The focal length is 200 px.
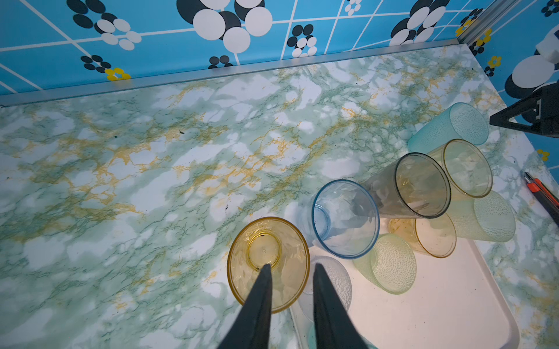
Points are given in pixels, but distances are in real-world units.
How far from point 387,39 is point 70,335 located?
816 millimetres

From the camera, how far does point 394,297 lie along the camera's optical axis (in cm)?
33.8

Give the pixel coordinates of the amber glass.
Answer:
(268, 259)

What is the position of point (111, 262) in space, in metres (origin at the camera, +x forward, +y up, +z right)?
(0.284, -0.137, -0.262)

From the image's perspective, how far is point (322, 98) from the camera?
442 millimetres

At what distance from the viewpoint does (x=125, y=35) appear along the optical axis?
1.076 ft

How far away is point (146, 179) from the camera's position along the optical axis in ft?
1.068

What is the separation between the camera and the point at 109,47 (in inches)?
13.23

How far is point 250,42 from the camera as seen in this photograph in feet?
1.361

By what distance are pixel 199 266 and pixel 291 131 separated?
274mm

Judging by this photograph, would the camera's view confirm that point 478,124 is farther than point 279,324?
Yes

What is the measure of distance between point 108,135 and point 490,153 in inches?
32.37

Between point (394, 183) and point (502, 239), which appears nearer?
point (394, 183)

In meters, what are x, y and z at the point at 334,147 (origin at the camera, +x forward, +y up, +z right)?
(0.410, 0.028, 0.089)

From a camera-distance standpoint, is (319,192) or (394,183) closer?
(319,192)

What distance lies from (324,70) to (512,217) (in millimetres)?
429

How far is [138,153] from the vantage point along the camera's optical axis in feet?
1.101

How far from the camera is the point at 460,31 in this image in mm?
615
